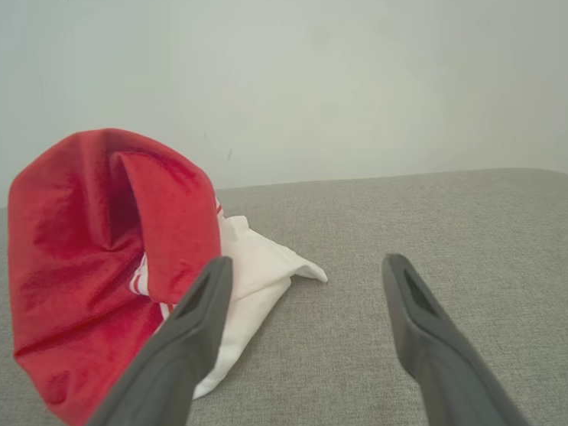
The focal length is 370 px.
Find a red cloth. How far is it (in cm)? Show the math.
Position in the image: (111, 198)
Edges: (14, 345), (170, 149)
Apparent size = sqrt((170 - 14)^2 + (345 - 149)^2) = 251 px
Real size: about 13.5 cm
Distance = focal length * real size / apparent size = 370 * 13.5 / 251 = 19.9 cm
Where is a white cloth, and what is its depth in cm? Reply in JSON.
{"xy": [267, 263], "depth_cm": 25.6}
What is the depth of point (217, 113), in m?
0.585
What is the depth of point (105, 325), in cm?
20.9
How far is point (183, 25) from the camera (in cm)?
52.4
